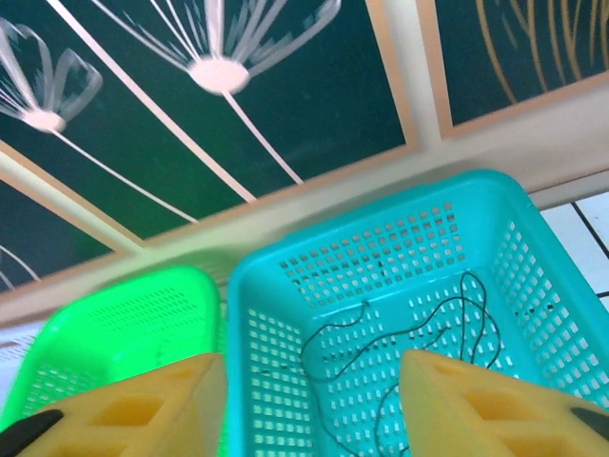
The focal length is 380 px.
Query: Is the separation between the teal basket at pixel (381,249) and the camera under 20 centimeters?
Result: no
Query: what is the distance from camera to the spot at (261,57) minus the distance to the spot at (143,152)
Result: about -6.0 centimeters
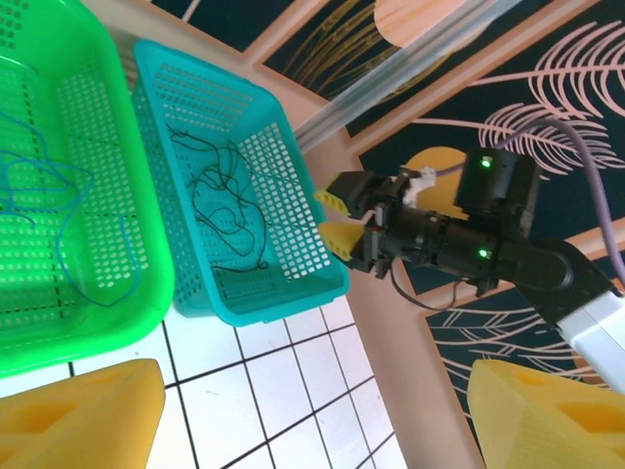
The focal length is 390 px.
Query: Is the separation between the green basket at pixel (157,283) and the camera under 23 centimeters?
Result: no
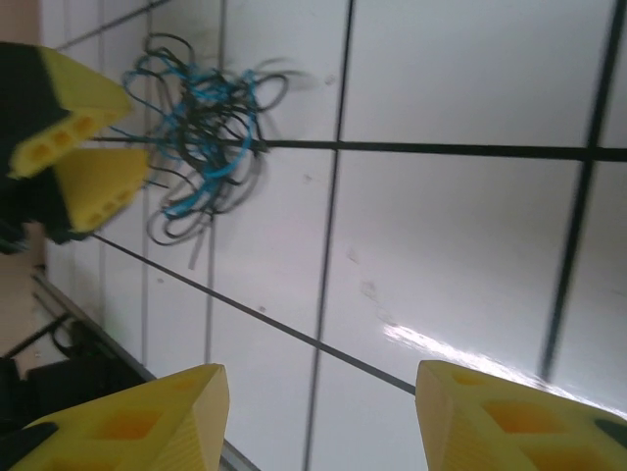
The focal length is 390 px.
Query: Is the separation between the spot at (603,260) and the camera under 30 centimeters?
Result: yes
